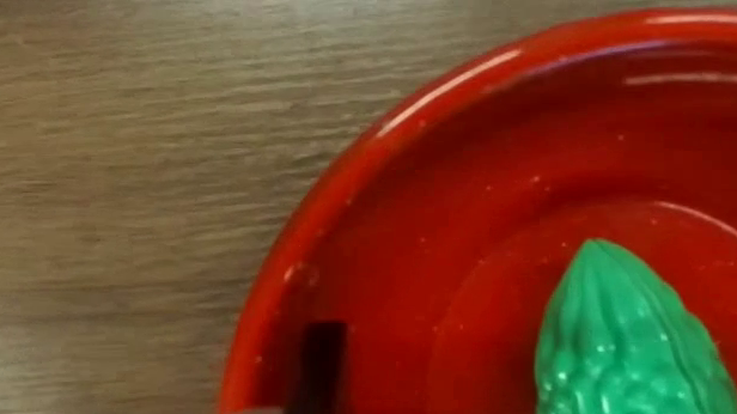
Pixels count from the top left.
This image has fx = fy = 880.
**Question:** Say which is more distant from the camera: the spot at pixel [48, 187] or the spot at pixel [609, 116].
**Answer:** spot at pixel [48, 187]

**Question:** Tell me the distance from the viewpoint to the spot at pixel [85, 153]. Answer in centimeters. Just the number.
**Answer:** 21.0

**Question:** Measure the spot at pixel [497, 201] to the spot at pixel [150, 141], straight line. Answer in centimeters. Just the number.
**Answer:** 8.1

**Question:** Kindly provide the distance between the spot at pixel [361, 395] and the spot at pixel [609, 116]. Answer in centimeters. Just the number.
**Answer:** 7.9

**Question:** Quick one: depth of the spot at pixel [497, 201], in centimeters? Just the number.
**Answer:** 18.7

